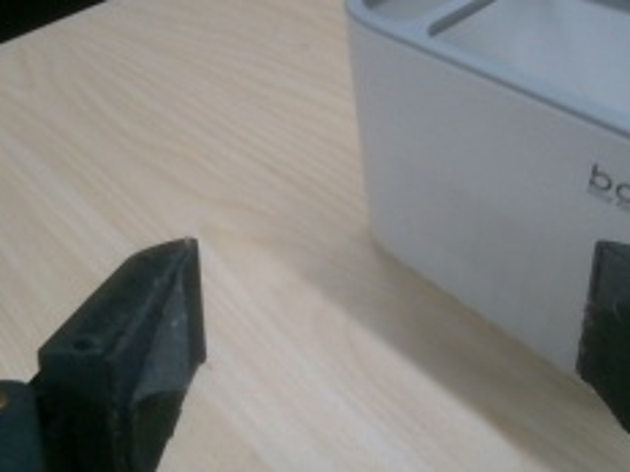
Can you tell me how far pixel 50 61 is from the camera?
420 millimetres

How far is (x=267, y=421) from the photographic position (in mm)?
216

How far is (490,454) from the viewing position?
200 millimetres

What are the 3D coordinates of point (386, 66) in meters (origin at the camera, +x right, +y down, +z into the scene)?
(0.023, -0.054, 0.188)

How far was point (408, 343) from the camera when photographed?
233 millimetres

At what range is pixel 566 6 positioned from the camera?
209mm

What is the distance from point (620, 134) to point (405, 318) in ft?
0.406

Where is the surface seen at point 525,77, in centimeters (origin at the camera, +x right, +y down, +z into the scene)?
(5.6, -4.2, 15.4)

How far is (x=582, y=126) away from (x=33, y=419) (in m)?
0.134

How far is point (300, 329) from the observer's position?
24.2cm

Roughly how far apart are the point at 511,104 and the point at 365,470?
0.422 feet

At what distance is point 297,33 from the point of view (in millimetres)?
414

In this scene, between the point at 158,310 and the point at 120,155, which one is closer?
the point at 158,310

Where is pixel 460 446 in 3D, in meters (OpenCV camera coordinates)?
(0.051, 0.073, 0.203)

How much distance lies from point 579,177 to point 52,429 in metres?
0.137

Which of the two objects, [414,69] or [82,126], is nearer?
[414,69]

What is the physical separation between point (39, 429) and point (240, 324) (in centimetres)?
18.6

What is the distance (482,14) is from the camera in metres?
0.205

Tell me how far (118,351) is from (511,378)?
0.597 ft

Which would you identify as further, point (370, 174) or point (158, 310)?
point (370, 174)

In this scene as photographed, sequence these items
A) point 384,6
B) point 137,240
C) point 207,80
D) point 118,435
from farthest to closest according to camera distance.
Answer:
point 207,80 > point 137,240 > point 384,6 > point 118,435

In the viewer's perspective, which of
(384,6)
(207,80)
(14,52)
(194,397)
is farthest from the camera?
(14,52)

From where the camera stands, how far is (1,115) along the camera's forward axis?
37.7 centimetres
